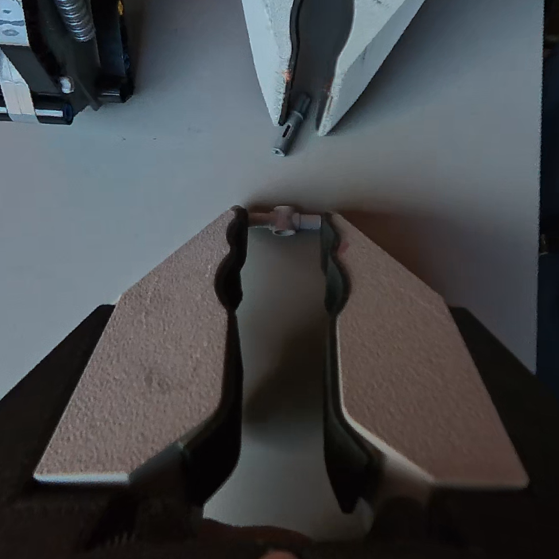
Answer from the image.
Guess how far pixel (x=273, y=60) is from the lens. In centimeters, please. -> Around 13.9 centimeters.
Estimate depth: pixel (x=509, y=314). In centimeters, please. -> Its depth is about 15.0 centimeters.
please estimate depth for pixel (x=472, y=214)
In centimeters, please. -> I'd say 15.6 centimeters.
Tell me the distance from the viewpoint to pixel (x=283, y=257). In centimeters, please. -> About 15.3 centimeters from the camera.
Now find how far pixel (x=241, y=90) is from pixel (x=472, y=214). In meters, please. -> 0.092 meters
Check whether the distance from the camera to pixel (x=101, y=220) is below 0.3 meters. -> Yes
